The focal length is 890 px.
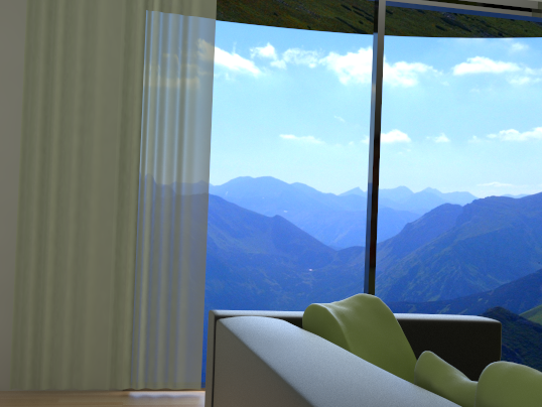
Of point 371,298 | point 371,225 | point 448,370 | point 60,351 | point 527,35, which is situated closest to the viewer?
point 448,370

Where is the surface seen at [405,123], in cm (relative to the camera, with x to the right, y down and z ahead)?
(178, -106, 1173)

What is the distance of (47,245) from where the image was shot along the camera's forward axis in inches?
196

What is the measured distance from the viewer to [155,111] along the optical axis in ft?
16.8

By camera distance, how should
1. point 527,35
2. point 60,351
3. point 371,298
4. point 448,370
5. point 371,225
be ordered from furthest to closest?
point 527,35, point 371,225, point 60,351, point 371,298, point 448,370

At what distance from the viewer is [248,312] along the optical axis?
301cm

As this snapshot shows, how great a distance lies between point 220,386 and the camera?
2.71 m

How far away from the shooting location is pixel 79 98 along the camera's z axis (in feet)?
16.6

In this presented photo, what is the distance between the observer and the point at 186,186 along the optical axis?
5103mm

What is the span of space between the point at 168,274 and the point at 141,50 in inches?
49.7

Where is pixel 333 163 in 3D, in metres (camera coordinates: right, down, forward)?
(0.83, -0.52, 11.72)

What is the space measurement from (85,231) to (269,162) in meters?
6.71

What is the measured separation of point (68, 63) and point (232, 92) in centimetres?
656

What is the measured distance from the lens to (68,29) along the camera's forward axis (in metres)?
5.09

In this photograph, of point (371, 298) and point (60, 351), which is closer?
point (371, 298)

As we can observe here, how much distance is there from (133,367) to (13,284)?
2.62ft

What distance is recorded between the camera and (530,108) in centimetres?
1138

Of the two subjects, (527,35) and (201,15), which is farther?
(527,35)

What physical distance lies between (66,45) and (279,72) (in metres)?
6.77

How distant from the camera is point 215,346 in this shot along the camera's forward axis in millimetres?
2909

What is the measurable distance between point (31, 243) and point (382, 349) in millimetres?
2734

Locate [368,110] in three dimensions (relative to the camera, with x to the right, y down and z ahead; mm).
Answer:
(1284, -1229, 11764)
